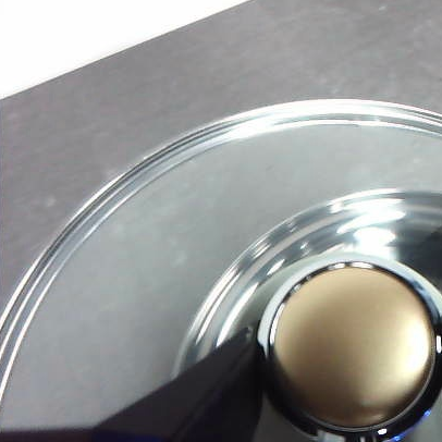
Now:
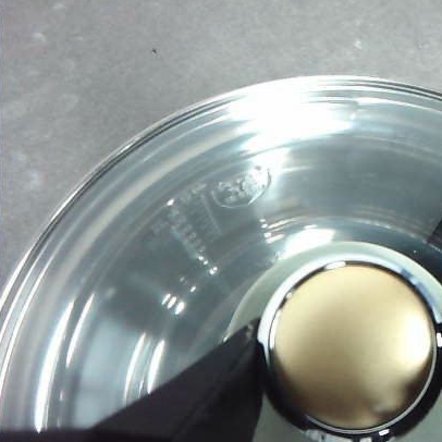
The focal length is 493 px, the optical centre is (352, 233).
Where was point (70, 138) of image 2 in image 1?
[207, 229]
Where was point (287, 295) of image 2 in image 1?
moved
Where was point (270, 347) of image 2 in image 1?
moved
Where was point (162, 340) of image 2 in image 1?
hidden
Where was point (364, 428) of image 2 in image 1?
moved
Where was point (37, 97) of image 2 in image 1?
[186, 201]
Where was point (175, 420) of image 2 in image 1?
on the gripper
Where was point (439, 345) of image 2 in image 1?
moved
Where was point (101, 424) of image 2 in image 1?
on the gripper
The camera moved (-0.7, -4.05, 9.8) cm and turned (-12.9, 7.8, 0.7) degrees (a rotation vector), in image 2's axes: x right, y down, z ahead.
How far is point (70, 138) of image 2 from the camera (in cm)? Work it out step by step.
Match in image 1: (207, 229)
Lens distortion: small
Corrected for the turn = (207, 229) rotated by (12.9, -7.8, -0.7) degrees = (124, 115)
Parallax in x = 124 − 70 = 54 px
Pixels from centre = 124 − 352 = -228 px
Depth = (focal length × move right − pixels from centre × move ahead) / parallax = (493 × (-0.7) − (-228) × 9.8) / 54 = (-345.1 − (-2234.4)) / 54 = 1889.3 / 54 = 35.0 cm
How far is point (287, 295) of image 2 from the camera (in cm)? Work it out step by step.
Match in image 1: it moved, so can't triangulate
Depth ≈ 11.5 cm
